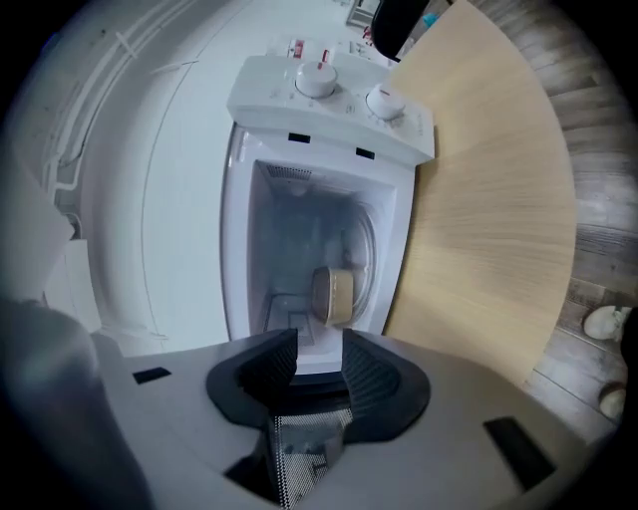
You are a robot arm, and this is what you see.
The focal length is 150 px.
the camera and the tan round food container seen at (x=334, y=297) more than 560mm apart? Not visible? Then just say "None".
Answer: no
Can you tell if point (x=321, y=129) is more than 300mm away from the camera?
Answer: no
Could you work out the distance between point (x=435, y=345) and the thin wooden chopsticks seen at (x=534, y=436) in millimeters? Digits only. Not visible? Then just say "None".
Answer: None
